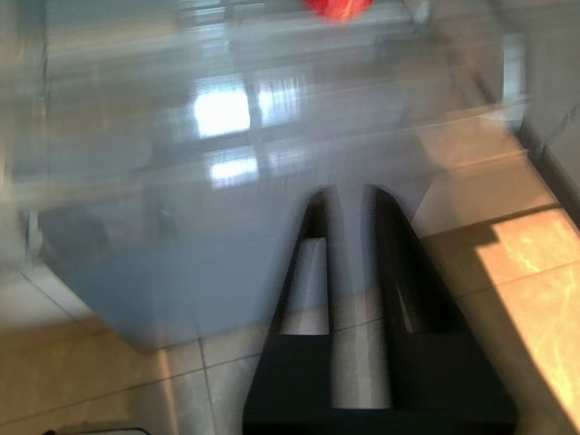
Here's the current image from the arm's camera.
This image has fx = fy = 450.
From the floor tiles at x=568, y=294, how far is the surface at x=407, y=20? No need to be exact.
The estimated distance from the surface at x=407, y=20 to the floor tiles at x=568, y=294 is 107 centimetres.
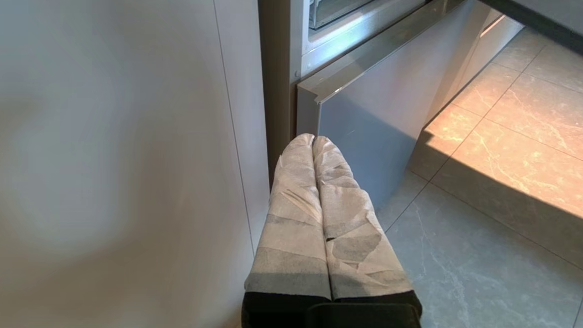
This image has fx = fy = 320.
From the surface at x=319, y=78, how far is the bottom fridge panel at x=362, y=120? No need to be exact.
The estimated distance from the bottom fridge panel at x=362, y=120 to the surface at x=319, y=78 is 17 centimetres.
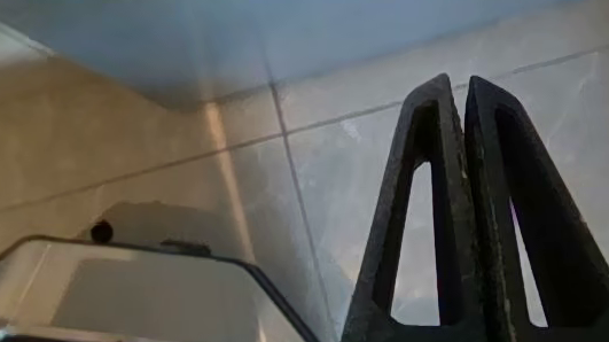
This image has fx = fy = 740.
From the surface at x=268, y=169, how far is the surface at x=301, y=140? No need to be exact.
The estimated distance from the surface at x=301, y=140 to the surface at x=268, y=169 is 6 centimetres.
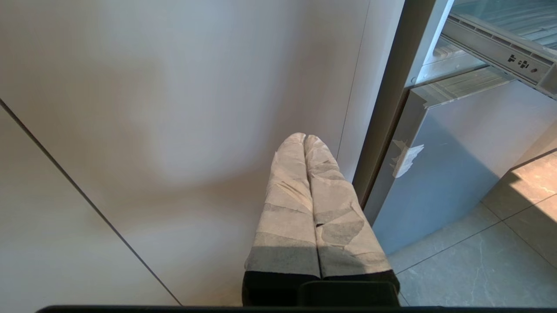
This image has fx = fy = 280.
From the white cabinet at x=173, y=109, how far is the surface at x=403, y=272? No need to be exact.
The estimated distance from the surface at x=403, y=272 to the white cabinet at x=173, y=109 is 108 centimetres.
